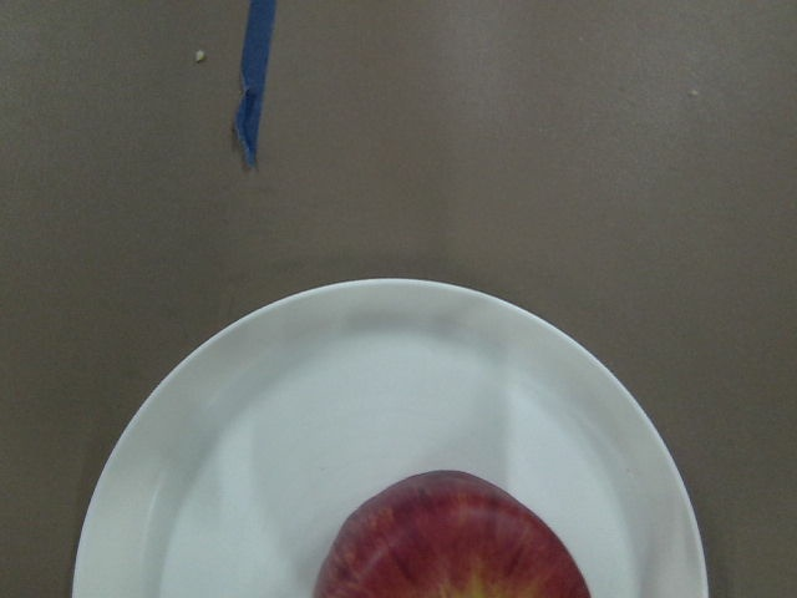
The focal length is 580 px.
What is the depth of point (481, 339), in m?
0.192
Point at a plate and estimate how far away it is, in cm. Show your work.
Position in the image: (249, 436)
Edges: (120, 438), (660, 438)
Size in pixels = 660 − 120 = 540 px
True size ≈ 16.6 cm
Distance from the camera = focal length × true size ÷ size in pixels = 580 × 16.6 ÷ 540 = 17.8 cm
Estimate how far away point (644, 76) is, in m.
0.214
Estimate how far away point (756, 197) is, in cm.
21.0
